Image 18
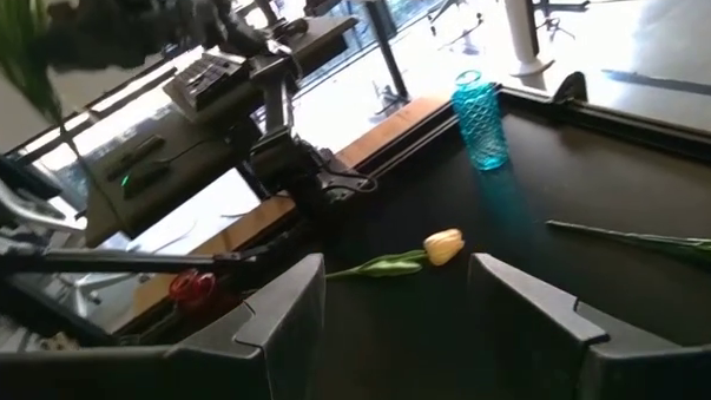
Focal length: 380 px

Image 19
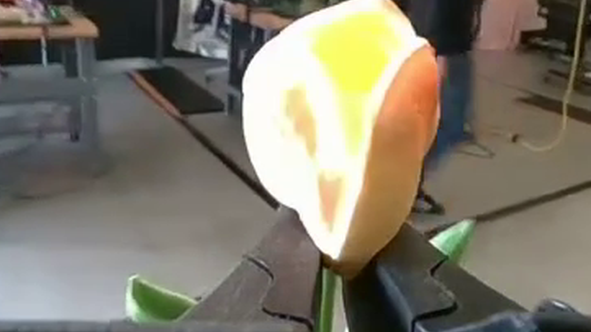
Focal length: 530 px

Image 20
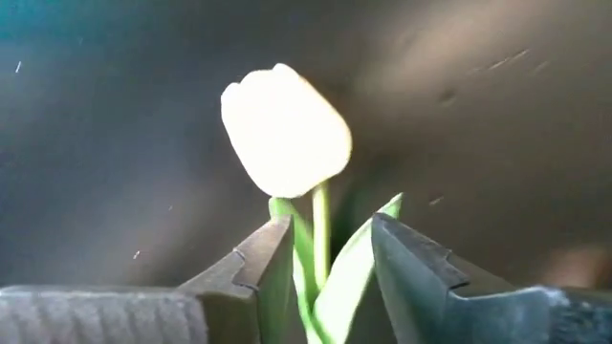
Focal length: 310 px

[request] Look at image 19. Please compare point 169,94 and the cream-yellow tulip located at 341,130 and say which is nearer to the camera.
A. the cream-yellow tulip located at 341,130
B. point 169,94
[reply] A
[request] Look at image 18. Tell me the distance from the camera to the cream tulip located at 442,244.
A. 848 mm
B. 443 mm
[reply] B
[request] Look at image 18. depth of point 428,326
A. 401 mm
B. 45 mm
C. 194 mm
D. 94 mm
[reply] A
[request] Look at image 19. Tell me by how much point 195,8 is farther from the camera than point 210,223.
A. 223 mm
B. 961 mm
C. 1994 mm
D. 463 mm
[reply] C
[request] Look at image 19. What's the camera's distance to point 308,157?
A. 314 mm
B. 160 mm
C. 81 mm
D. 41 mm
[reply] C
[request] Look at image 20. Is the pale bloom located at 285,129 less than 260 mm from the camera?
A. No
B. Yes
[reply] B
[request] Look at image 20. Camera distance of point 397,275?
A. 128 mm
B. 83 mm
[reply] B
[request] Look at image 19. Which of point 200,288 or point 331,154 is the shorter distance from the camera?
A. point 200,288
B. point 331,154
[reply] B
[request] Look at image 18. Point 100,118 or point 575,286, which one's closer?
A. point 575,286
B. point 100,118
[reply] A
